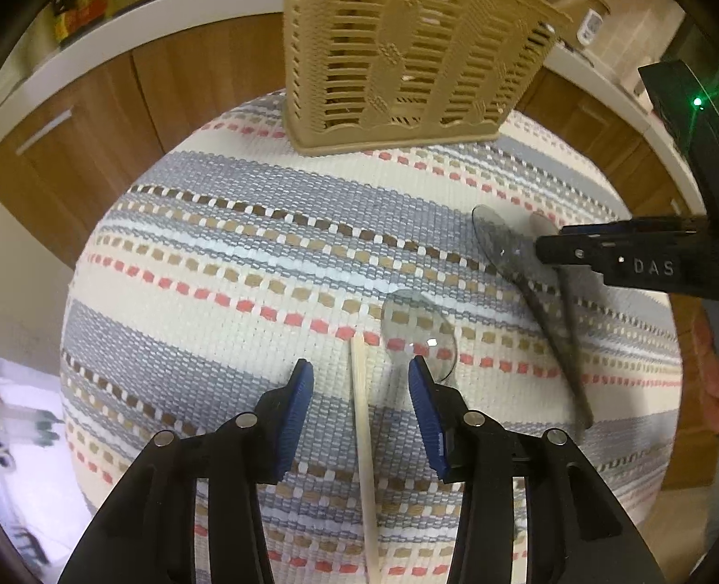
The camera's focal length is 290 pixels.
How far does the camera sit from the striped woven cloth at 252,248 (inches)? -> From the lens, the striped woven cloth at 252,248 is about 5.7 inches away.
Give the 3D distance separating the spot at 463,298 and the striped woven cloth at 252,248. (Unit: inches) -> The vector from the spot at 463,298 to the striped woven cloth at 252,248 has a length of 4.7 inches.
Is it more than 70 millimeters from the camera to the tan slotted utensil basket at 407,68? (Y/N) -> Y
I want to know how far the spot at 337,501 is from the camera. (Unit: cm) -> The spot at 337,501 lies at roughly 10.6 centimeters from the camera.
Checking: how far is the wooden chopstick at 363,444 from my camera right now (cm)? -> The camera is separated from the wooden chopstick at 363,444 by 11.5 centimeters.
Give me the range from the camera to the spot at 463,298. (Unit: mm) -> Along the camera's viewing axis, the spot at 463,298 is 150 millimeters out.
